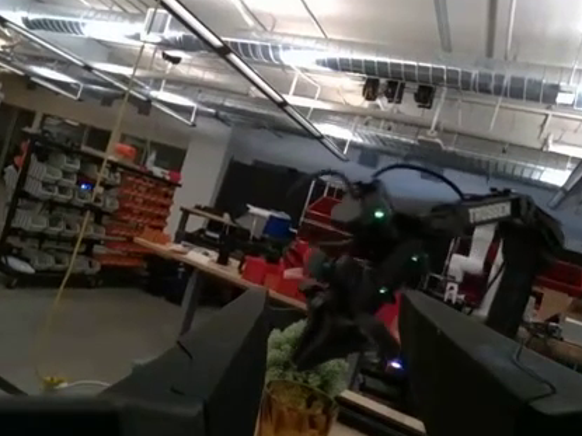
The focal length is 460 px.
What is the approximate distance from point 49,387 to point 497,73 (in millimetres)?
3732

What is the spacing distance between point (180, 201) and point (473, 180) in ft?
11.837

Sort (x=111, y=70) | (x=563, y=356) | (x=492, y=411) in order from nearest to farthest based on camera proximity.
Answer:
(x=492, y=411)
(x=563, y=356)
(x=111, y=70)

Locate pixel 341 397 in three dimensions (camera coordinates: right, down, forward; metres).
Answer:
(0.097, 0.344, 0.854)

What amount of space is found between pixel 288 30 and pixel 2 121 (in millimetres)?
3627

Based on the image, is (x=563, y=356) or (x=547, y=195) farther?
(x=547, y=195)

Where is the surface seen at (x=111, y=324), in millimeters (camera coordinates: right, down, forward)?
(-1622, 966, 4098)

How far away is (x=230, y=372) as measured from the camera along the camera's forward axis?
2.63 inches

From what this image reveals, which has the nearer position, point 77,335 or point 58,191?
point 77,335

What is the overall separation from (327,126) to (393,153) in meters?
0.888

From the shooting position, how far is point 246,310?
0.297 ft

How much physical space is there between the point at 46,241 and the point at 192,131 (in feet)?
7.385

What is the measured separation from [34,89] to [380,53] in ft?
13.777

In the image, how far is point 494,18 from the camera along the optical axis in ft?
10.338

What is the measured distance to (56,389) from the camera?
2.684 meters

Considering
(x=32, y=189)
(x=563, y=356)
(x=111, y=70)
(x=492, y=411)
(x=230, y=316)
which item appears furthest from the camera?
(x=111, y=70)

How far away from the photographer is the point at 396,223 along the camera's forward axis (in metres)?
0.543

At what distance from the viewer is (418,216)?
1.833 ft

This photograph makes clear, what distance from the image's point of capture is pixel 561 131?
13.912 feet

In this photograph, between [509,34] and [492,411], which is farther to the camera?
[509,34]

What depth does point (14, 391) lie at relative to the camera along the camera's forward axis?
250.7 centimetres

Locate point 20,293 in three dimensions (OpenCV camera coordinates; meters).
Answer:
(-2.483, 0.697, 4.170)

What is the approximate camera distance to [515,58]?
3.456 meters
